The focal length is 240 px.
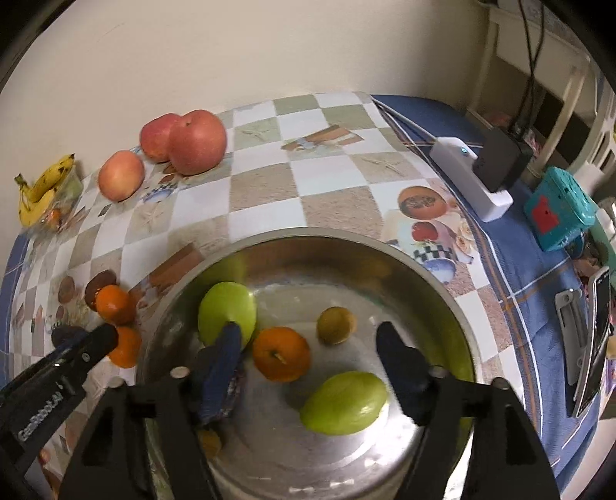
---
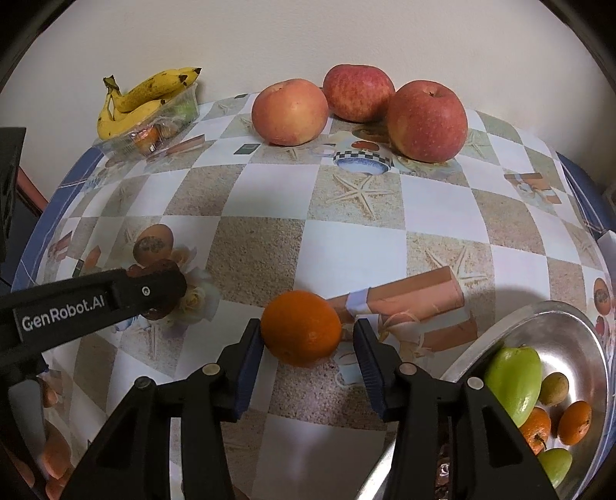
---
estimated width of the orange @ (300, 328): 38 mm
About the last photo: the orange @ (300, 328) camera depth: 103 mm
